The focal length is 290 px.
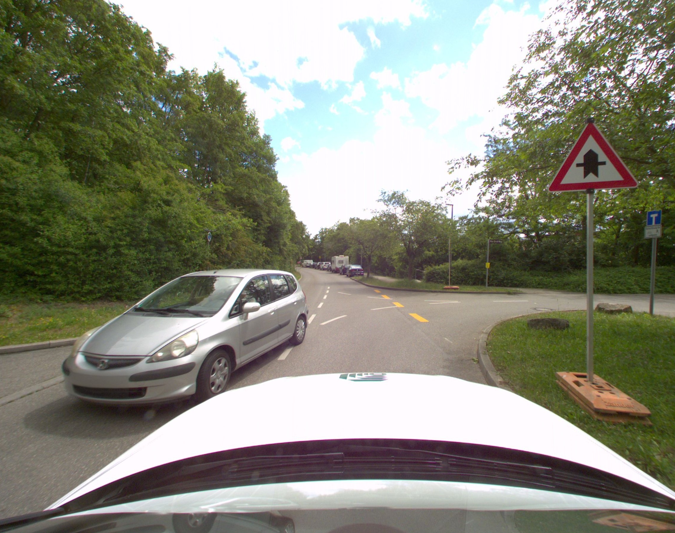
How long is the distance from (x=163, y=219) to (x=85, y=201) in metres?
1.81

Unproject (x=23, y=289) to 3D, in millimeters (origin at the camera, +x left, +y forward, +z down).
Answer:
(7491, 7548, 541)

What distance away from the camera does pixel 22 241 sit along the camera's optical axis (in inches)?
290

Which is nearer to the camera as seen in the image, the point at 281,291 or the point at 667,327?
the point at 281,291

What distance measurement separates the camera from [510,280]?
17.5 m

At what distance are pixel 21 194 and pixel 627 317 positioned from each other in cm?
1517

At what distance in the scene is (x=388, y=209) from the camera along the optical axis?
18.5 meters

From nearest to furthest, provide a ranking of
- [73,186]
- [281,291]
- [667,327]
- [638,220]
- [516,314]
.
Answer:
[281,291], [667,327], [73,186], [516,314], [638,220]

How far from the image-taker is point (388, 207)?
18613 mm

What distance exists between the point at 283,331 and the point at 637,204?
10.1m

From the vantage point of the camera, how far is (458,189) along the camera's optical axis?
5.02m

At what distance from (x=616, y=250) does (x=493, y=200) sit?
1767 centimetres

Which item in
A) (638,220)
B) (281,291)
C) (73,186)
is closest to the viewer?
(281,291)

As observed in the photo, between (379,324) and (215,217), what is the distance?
8.46m

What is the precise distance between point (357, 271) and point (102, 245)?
25.7 metres

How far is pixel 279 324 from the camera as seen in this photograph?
4961 millimetres

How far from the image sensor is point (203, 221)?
10972 millimetres

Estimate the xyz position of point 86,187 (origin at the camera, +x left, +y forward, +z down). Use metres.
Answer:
(7.47, 9.21, -2.33)

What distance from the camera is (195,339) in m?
3.59

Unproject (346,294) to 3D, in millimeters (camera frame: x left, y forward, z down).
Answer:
(-567, 15763, 1502)

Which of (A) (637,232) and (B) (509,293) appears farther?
(A) (637,232)

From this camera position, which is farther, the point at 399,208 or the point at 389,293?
the point at 399,208

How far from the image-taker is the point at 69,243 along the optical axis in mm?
7566
